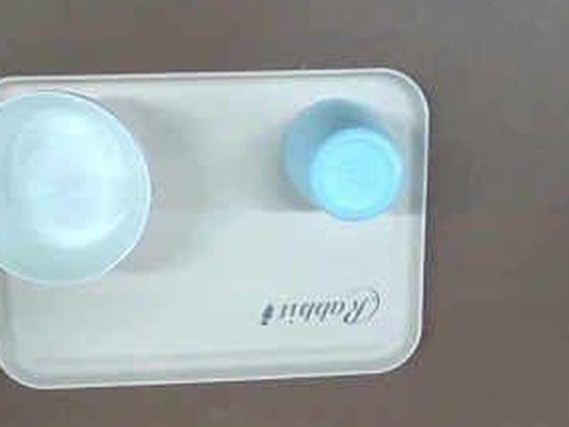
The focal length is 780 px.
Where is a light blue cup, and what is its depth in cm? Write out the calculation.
Location: (344, 164)
Edges: (306, 199), (381, 124)
Size in the image = √((381 - 306)² + (199 - 124)²) = 106 px
Real size ≈ 5.9 cm
Distance from the camera = focal length × real size / size in the image = 780 × 5.9 / 106 = 43.4 cm
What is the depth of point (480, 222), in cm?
55.6
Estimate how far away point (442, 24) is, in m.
0.518
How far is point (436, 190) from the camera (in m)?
0.548
